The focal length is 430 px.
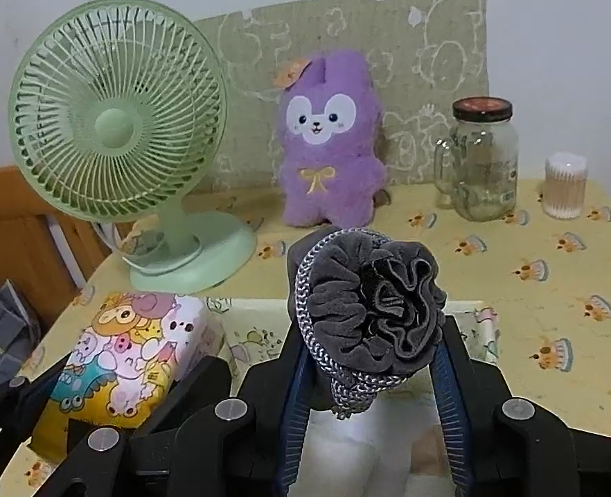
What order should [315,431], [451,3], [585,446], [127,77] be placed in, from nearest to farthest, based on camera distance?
[585,446]
[315,431]
[127,77]
[451,3]

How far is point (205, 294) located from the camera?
1.535 feet

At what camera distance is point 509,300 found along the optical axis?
14.21 inches

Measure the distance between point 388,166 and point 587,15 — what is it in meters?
0.362

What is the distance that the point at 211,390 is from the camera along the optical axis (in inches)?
5.01

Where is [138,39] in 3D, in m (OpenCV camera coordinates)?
(-0.151, -0.174, 0.318)

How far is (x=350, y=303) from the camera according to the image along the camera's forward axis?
0.100 metres

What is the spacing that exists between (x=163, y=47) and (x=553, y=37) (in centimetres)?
47.6

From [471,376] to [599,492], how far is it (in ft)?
0.129

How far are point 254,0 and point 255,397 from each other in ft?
1.822

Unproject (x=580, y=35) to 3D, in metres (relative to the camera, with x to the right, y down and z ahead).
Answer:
(0.359, -0.285, 0.430)

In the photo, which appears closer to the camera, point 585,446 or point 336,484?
point 585,446

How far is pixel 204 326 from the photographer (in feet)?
0.461

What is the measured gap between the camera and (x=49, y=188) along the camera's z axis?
1.168ft

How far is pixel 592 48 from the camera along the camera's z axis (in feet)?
1.424

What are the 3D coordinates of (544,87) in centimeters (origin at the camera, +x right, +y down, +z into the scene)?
(32.0, -21.8, 48.3)

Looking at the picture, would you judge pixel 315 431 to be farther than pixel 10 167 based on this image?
No

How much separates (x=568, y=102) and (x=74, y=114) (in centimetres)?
59.7

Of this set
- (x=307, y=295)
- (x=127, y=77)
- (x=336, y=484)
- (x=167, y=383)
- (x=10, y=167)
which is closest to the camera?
(x=307, y=295)

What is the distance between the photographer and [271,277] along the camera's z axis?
47.3 cm

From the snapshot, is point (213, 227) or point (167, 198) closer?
point (167, 198)

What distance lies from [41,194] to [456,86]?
514 millimetres

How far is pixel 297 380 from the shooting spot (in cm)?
9.2
